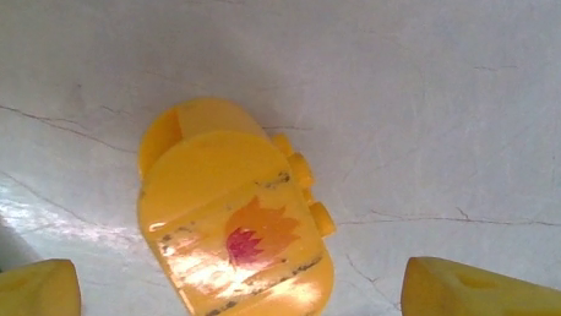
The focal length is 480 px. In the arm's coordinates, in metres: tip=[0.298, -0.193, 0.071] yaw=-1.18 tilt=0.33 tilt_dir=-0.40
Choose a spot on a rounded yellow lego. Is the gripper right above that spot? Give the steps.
Rounded yellow lego: at (234, 261)
Where the gripper would land: (217, 232)
Offset right in the picture ≈ 0.005 m
Offset up in the picture ≈ -0.010 m
Picture right, in the arm's axes = (cos(yaw), sin(yaw)) = (cos(-1.18), sin(-1.18)) = (0.381, -0.925)
Picture up, in the arm's axes = (-sin(yaw), cos(yaw)) = (0.925, 0.381)
Move = offset right × picture right + offset up × picture up = 0.005 × (0.381, -0.925) + (-0.010) × (0.925, 0.381) = (-0.007, -0.008) m
Goal = tip + move = (0.298, -0.193) + (-0.007, -0.008) = (0.291, -0.201) m
Distance to move = √((-0.007)² + (-0.008)²) = 0.011 m
Lined up (within 0.02 m)? 0.011 < 0.02, so yes
